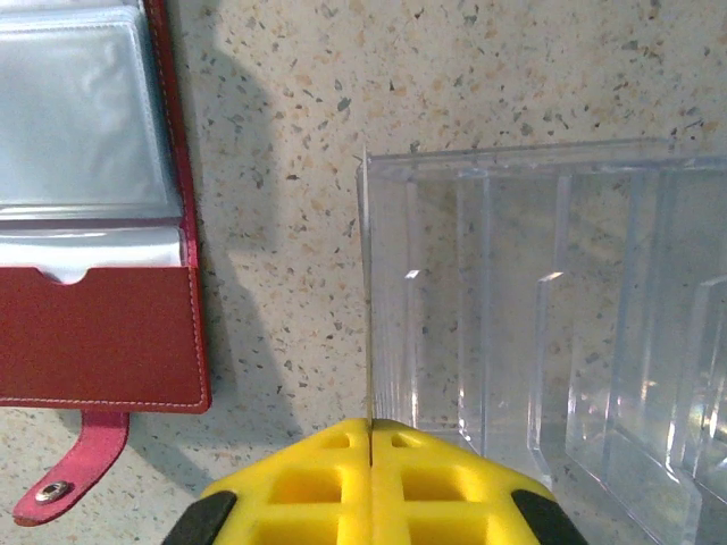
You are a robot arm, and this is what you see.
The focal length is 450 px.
What depth does the camera see the pockets at pixel (80, 114) at, in cm?
About 14.0 centimeters
Estimate the distance between the camera and the tray at pixel (545, 318). Report lengths in cm.
About 15.5 centimeters
depth of pixel (152, 190)
Report lengths in cm.
About 14.6 centimeters
